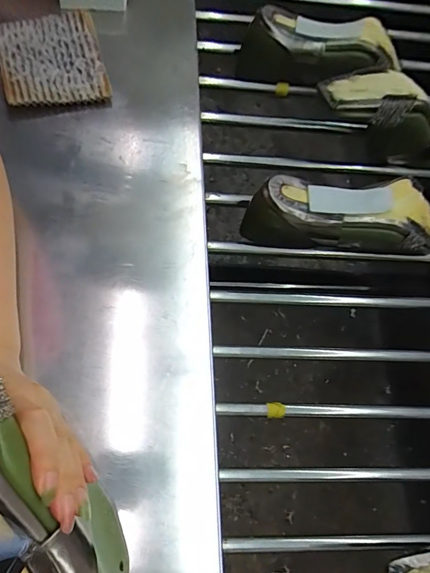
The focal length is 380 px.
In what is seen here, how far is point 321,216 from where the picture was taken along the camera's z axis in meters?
0.445

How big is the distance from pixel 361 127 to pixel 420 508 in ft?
1.783

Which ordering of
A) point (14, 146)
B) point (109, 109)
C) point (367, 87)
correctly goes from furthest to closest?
point (367, 87) > point (109, 109) > point (14, 146)

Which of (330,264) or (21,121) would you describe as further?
(330,264)

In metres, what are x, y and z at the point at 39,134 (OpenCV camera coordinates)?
(-0.193, -0.161, 0.427)

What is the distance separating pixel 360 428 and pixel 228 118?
489mm

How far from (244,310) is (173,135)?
0.909 feet

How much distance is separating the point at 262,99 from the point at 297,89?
0.047 meters

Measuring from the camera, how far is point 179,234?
1.339 ft

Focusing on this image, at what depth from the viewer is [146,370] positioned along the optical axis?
21.57 inches

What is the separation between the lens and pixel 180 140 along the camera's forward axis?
18.22 inches

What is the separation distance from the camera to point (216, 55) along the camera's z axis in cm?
61.8

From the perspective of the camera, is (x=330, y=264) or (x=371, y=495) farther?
(x=330, y=264)

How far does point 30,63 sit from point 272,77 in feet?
1.032

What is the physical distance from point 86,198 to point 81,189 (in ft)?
0.044

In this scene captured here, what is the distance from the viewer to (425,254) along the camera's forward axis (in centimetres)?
50.7

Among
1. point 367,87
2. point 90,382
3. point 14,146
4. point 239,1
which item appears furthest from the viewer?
point 239,1

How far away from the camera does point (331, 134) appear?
1.911 feet

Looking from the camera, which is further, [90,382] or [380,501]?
[380,501]

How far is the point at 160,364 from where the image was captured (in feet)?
1.806

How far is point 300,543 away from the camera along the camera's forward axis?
1.113 ft

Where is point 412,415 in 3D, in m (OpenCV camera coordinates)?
(0.208, 0.142, 0.420)

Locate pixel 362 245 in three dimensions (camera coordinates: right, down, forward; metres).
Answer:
(0.167, -0.041, 0.487)
